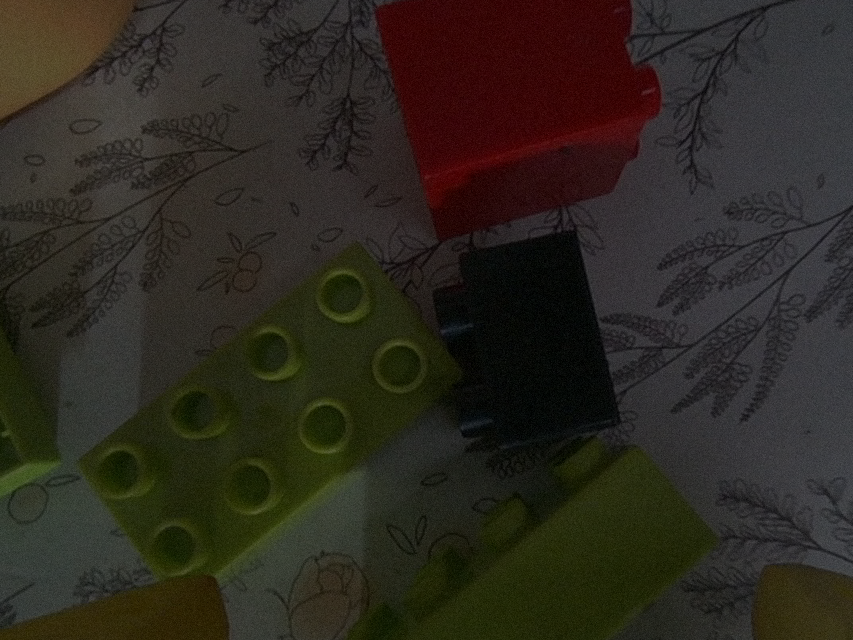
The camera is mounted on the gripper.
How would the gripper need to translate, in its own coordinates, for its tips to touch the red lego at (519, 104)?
0.005 meters to the right, 0.068 meters up, 0.039 meters forward
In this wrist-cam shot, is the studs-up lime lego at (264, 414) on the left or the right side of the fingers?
left
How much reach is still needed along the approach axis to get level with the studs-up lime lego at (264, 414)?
0.023 meters
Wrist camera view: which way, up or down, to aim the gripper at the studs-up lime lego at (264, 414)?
up
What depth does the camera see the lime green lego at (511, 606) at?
0.091 meters
